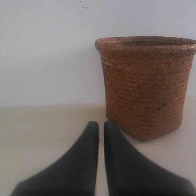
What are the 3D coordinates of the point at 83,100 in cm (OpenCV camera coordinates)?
(-5.3, 0.8, 71.7)

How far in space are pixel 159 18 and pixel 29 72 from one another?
44.5 cm

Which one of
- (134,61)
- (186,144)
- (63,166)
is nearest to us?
(63,166)

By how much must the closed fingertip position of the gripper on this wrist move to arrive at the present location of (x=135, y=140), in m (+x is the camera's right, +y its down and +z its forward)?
(0.092, 0.084, 0.400)

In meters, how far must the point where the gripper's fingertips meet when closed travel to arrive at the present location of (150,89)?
0.35

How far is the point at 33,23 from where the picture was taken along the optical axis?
1.917ft

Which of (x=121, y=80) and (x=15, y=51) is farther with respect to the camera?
(x=15, y=51)

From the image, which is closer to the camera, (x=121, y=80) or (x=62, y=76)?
(x=121, y=80)

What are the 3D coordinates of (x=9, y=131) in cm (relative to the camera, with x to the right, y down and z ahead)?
(-24.2, 9.2, 56.8)

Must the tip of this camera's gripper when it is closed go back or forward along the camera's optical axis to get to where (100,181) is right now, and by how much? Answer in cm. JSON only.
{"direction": "back", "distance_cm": 3.5}

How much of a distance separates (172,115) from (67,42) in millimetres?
373

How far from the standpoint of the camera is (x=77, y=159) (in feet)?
0.24

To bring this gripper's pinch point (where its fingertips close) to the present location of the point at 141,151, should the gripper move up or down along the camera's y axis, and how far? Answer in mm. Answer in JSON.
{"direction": "down", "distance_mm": 101}

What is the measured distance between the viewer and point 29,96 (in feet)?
2.25

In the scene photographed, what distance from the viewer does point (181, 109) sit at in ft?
1.74

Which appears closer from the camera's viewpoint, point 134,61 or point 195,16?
point 134,61

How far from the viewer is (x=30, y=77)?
0.66 meters

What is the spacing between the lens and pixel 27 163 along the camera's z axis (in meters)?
0.45

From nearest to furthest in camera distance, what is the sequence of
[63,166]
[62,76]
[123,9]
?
[63,166] < [123,9] < [62,76]

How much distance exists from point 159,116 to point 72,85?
0.32 m

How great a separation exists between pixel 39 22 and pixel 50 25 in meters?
0.03

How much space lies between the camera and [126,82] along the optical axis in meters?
0.47

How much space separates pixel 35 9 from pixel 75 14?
11.1 centimetres

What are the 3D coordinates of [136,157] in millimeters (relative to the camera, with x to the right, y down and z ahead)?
(14, 21, 71)

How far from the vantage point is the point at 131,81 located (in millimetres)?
460

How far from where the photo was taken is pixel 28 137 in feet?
1.77

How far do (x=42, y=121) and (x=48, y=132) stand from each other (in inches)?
2.60
